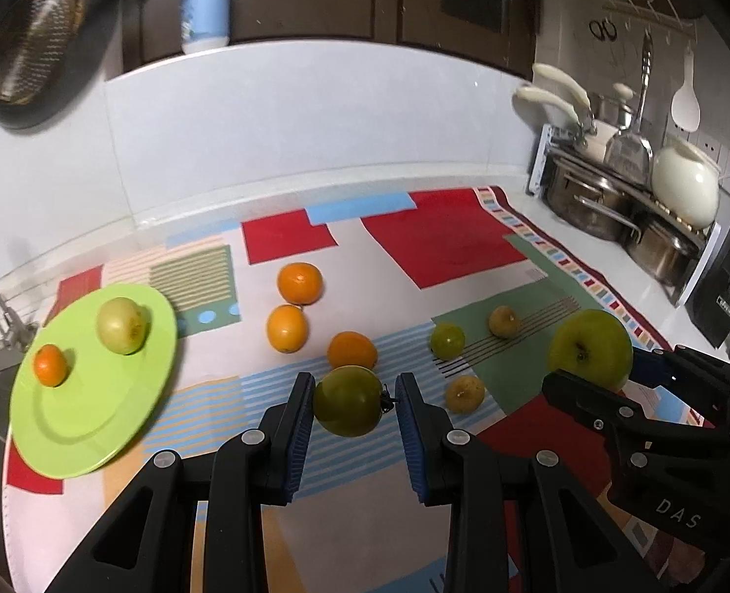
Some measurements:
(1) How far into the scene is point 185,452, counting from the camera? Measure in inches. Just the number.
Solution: 6.0
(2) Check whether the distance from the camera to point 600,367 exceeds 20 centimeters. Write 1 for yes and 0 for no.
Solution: 0
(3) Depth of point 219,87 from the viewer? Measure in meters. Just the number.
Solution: 0.255
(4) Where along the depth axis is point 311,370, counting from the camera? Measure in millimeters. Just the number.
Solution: 214
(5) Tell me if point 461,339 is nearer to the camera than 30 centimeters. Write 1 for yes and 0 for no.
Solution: 1
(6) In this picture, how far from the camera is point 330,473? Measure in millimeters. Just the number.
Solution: 156
